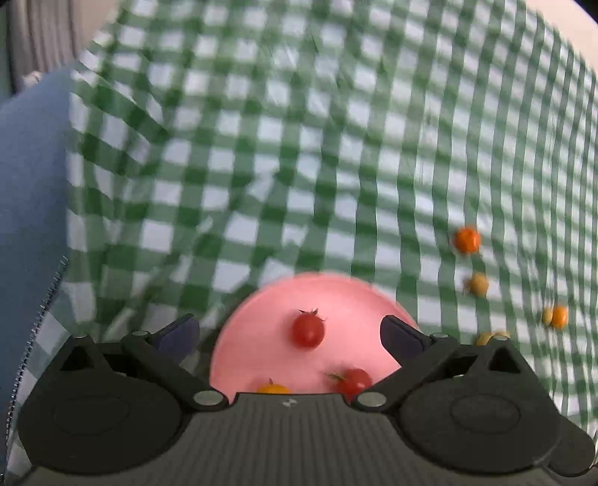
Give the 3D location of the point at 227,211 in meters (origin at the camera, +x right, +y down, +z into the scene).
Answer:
(-0.069, -0.041, 0.293)

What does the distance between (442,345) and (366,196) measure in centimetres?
30.2

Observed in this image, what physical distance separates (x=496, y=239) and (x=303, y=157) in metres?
0.338

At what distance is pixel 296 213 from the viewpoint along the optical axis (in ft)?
1.069

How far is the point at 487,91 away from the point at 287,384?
1.792 feet

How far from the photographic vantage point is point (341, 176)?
37.4cm

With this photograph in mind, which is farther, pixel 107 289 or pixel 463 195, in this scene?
pixel 463 195

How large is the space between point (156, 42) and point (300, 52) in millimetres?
208

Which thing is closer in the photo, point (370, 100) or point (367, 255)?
point (367, 255)

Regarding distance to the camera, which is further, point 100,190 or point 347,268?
point 347,268

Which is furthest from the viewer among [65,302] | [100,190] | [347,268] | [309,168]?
[309,168]

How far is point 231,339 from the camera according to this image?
0.701ft

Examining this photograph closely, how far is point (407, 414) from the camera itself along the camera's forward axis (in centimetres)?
5.1

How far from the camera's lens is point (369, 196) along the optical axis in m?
0.364

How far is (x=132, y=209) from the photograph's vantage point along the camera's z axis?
0.888 ft

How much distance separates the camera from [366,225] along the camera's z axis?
33.5 centimetres

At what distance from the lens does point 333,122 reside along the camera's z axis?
375mm

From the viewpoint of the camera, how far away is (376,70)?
34.5 centimetres

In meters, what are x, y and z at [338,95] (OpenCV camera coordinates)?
(0.070, -0.226, 0.361)

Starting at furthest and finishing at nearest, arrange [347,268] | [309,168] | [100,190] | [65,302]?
[309,168] > [347,268] > [100,190] > [65,302]

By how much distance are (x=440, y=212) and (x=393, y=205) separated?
8.4cm

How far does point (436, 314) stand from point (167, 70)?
17.94 inches

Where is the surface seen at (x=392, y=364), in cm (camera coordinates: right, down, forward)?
(9.5, 10.9, 23.4)
